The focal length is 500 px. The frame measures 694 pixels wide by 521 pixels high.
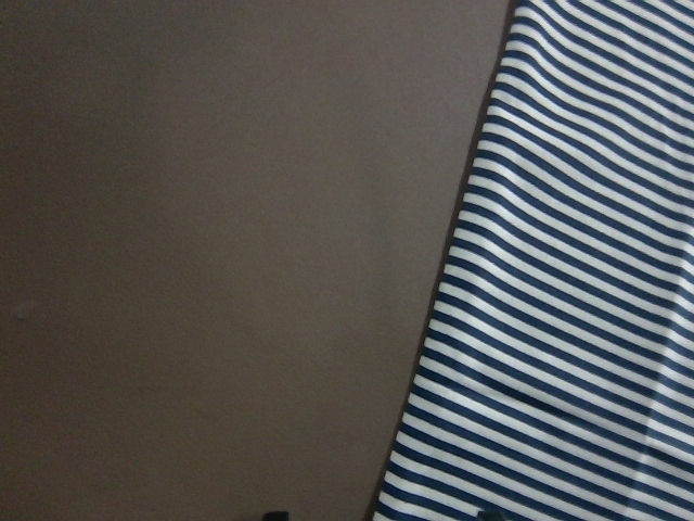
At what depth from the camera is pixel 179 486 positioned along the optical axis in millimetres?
156

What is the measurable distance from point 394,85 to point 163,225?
9.0 cm

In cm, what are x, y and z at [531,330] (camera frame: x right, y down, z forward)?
(6.3, 2.3, 17.3)

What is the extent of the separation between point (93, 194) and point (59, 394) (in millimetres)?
62

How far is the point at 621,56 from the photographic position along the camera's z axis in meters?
0.189

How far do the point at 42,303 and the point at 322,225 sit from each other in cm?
8.9

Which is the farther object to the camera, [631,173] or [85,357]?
[631,173]

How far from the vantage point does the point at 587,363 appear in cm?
17.6

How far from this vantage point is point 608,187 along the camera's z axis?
0.182 m

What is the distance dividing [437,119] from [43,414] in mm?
157

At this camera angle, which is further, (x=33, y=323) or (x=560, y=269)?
(x=560, y=269)

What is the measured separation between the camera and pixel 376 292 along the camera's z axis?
6.62 inches

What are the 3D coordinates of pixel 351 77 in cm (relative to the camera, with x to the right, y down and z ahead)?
(0.1, -6.3, 17.2)

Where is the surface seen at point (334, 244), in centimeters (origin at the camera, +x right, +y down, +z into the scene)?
(-0.4, -0.6, 16.7)

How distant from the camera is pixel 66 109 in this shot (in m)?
0.159

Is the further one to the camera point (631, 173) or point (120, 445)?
point (631, 173)

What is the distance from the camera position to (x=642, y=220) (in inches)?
7.20

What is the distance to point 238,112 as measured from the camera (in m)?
0.166

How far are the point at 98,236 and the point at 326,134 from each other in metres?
0.080

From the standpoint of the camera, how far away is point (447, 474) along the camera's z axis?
0.165m
